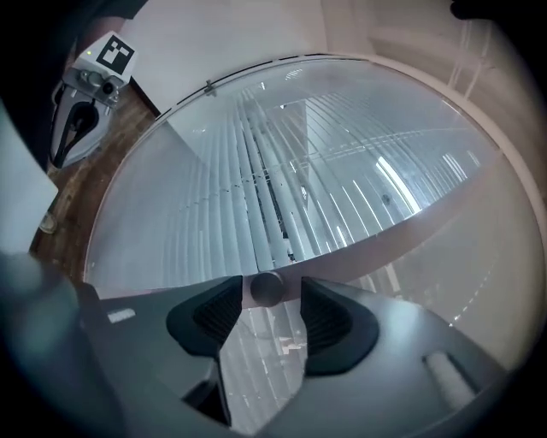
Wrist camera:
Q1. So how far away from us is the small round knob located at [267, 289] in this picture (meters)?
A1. Approx. 0.100 meters

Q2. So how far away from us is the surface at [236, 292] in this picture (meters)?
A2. Approx. 0.084 meters

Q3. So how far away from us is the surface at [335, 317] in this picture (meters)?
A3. Approx. 0.050 meters

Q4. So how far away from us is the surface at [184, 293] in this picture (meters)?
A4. Approx. 0.054 meters

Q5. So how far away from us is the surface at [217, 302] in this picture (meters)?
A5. Approx. 0.061 meters

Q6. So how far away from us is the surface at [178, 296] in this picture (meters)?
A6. Approx. 0.050 meters

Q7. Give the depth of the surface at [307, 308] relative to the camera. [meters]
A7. Approx. 0.082 meters

